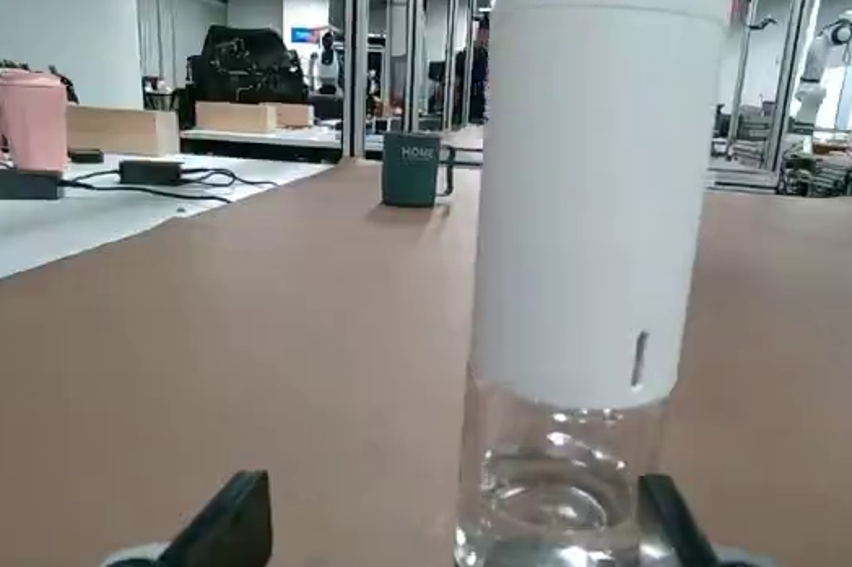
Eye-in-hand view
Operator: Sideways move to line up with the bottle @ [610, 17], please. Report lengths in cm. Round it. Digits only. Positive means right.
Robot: 3
